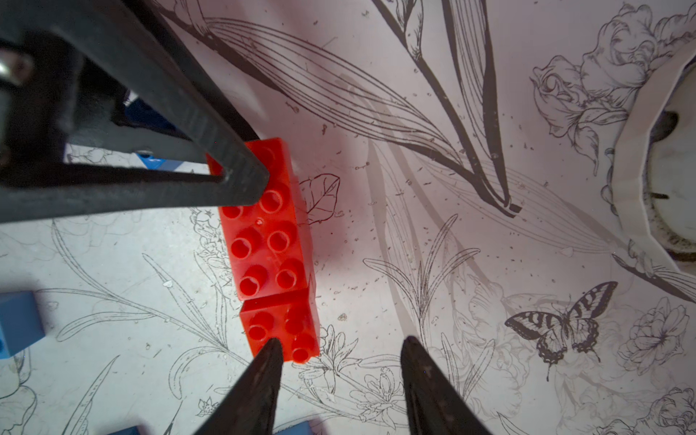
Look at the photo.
need to line the fingers up with the red bricks near [269, 240], which way, left or right?
=> Left.
need the TCP aimed at the red bricks near [269, 240], camera frame up or down?
=> Up.
